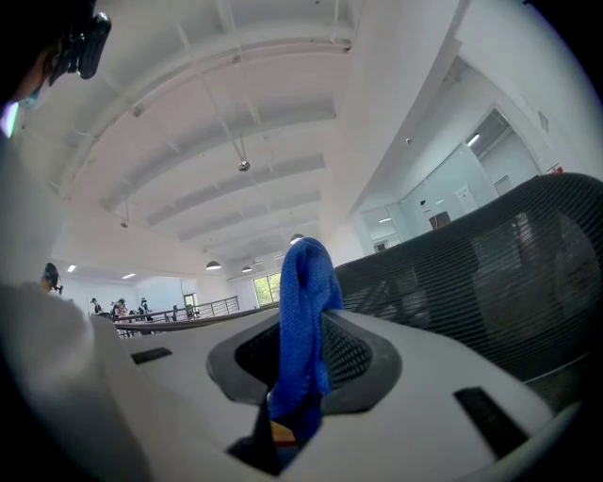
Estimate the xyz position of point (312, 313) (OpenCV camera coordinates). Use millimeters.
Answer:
(4, 49, 88)

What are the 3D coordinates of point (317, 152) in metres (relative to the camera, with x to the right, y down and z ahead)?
(0.265, -2.054, 3.032)

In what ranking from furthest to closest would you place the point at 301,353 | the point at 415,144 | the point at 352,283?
the point at 415,144
the point at 352,283
the point at 301,353

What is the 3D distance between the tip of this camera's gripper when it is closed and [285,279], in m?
0.033

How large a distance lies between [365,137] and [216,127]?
7.721 ft

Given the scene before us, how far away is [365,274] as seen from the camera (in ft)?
0.508

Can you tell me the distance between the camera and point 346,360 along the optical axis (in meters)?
0.061

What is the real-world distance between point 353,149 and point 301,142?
1220 mm

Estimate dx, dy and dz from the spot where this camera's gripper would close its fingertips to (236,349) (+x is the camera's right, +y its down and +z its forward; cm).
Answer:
(-2.3, -0.6, -5.8)

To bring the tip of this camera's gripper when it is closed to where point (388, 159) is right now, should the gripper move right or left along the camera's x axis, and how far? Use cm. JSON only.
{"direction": "right", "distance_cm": 107.5}

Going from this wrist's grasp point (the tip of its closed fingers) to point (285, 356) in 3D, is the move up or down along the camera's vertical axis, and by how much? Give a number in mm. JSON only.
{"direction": "down", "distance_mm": 19}

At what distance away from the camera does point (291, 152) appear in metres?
2.841

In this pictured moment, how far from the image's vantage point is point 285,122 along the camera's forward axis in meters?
2.003

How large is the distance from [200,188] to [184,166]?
2.807ft

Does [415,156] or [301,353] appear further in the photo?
[415,156]

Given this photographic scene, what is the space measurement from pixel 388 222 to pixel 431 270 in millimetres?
4226

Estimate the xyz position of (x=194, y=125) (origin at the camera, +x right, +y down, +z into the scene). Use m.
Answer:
(-1.791, -1.840, 1.578)

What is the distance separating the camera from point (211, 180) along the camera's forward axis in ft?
9.271

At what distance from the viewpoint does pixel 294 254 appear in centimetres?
9.7

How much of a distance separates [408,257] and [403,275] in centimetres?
2.2

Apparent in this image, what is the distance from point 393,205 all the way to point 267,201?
12.201 ft

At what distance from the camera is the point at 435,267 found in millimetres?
103

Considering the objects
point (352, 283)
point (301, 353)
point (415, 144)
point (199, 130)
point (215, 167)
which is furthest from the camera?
point (215, 167)

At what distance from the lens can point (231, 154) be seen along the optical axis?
239.1cm

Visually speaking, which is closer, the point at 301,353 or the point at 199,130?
the point at 301,353

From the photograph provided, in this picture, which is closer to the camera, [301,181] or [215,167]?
[215,167]

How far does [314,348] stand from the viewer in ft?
0.267
